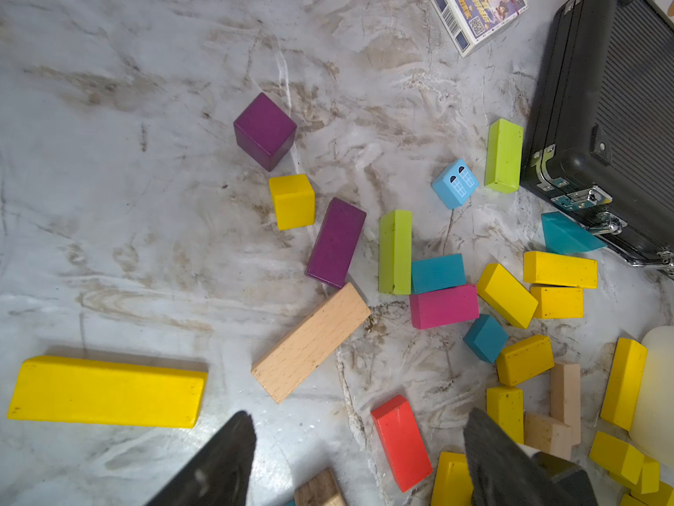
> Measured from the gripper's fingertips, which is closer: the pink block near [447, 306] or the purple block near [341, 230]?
purple block
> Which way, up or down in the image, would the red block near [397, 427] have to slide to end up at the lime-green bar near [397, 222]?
up
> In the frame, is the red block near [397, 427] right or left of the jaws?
right
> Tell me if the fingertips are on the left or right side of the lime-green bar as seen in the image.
left
